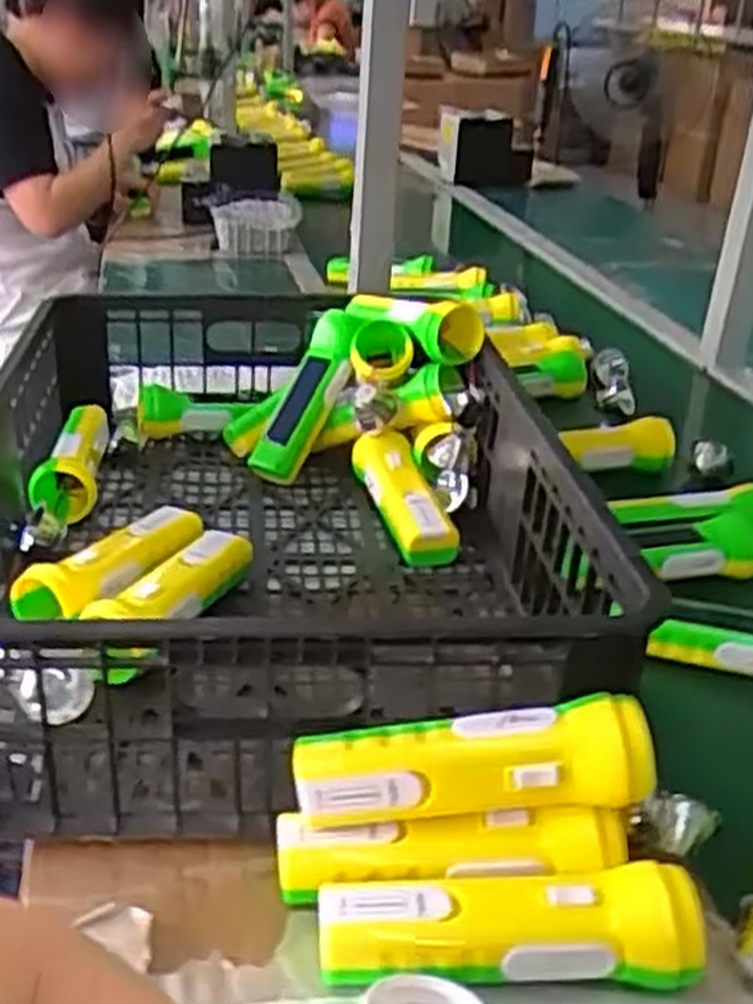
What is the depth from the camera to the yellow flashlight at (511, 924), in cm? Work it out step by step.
Opposite edges: (318, 924), (707, 924)
Physical span across the line of sight: about 17.4 cm
Span in pixels = 707 - 318 = 389 px
Focal length: about 1020 px
Depth = focal length * physical span / span in pixels = 1020 * 17.4 / 389 = 45.6 cm
